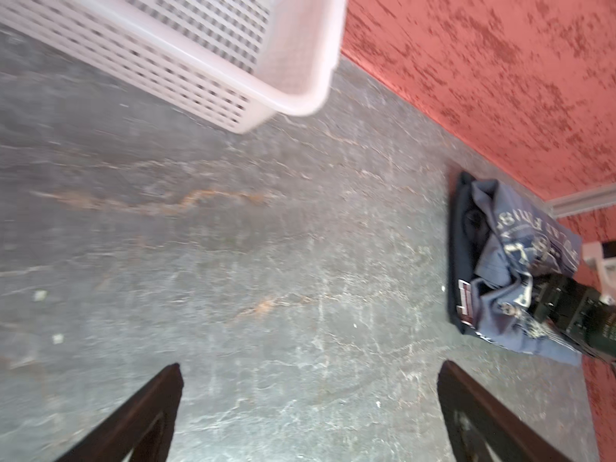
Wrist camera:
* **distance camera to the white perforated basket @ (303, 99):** 18 cm
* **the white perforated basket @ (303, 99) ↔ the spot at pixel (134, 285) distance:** 18 cm
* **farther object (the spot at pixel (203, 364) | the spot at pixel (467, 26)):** the spot at pixel (467, 26)
